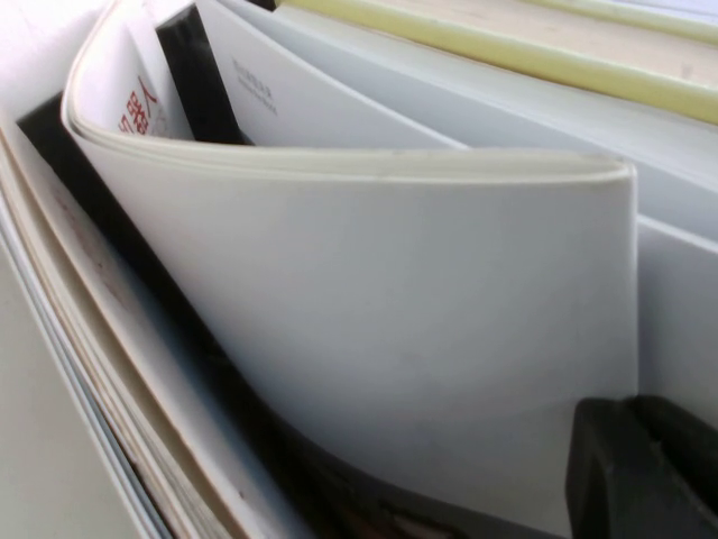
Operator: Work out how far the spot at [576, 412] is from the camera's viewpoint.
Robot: 113 millimetres.
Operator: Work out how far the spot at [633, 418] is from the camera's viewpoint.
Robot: 104 millimetres.
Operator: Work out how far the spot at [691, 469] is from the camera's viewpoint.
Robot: 90 millimetres.
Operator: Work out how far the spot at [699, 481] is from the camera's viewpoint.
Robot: 88 millimetres.
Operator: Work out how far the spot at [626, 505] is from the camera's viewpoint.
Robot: 81 millimetres.
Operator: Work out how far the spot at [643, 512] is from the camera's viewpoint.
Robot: 79 millimetres.
